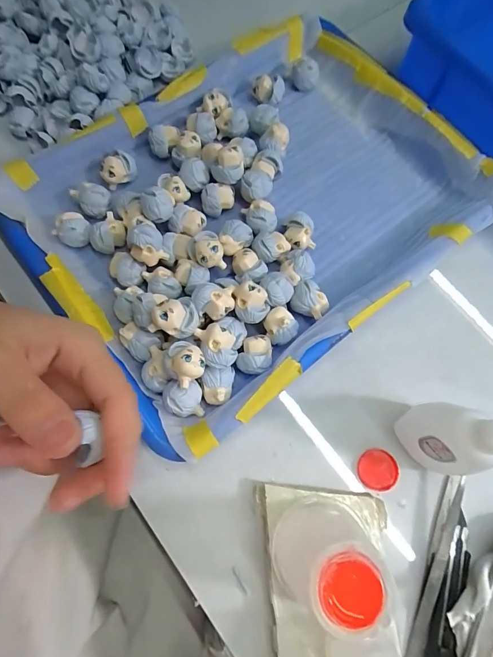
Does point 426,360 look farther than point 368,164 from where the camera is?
No

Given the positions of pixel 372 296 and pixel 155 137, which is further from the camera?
pixel 155 137

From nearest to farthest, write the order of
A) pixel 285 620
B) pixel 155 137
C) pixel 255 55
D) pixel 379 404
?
pixel 285 620 < pixel 379 404 < pixel 155 137 < pixel 255 55

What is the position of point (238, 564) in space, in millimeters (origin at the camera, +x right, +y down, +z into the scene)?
(-5, 146, 225)

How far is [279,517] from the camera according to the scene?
8.73 inches

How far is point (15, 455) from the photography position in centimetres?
15.2

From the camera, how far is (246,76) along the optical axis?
31.3cm

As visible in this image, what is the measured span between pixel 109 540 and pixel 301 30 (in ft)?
1.580

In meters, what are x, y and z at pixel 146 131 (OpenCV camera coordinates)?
(-0.082, -0.161, 0.292)

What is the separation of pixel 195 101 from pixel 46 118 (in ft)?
0.405

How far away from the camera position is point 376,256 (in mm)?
282

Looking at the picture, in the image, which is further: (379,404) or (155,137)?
(155,137)

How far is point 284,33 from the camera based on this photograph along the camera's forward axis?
0.322 meters

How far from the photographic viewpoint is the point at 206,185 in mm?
273

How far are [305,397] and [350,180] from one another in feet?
0.600

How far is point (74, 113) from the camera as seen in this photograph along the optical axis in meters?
0.289

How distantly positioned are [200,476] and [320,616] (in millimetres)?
104

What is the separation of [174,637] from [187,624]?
1.3 centimetres

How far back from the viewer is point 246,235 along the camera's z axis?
0.266 m

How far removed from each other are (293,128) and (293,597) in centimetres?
34.5

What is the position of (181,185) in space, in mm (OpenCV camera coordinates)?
(-49, -108, 271)

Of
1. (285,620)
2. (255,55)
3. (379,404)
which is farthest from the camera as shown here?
(255,55)

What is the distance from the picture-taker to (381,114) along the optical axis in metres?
0.315
